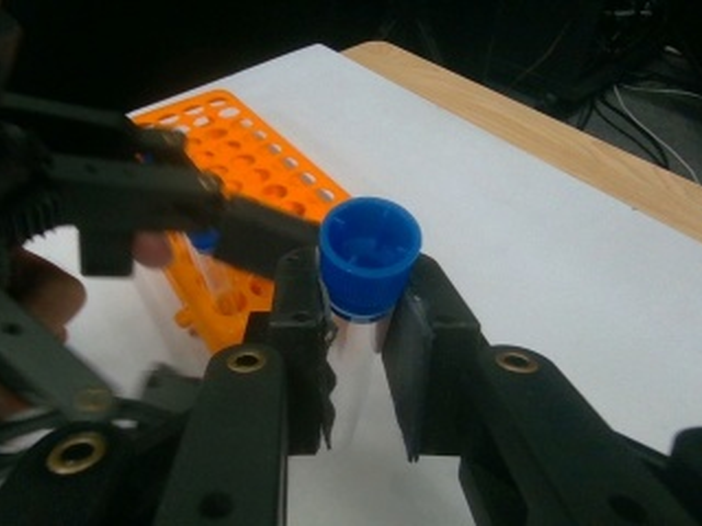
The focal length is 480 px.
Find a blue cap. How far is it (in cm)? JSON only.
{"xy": [369, 231], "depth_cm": 8.2}
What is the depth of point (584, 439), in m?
0.05
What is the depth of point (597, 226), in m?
0.35
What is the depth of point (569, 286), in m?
0.31
